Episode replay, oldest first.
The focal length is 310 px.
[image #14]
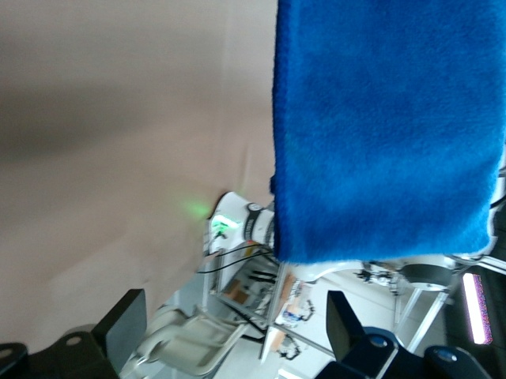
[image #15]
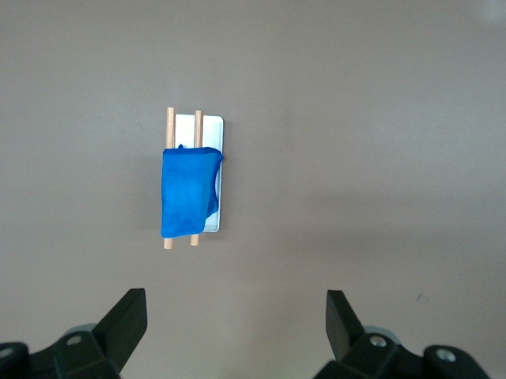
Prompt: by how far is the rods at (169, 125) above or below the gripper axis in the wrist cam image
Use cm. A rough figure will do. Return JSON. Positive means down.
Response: {"down_cm": -14}

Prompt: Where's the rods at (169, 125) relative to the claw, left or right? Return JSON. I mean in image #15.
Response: {"estimate": "left"}

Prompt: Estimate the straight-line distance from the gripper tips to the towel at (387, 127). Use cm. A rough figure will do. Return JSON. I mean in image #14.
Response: {"estimate_cm": 12}

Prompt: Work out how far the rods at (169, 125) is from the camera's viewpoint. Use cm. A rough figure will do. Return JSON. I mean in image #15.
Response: {"estimate_cm": 50}

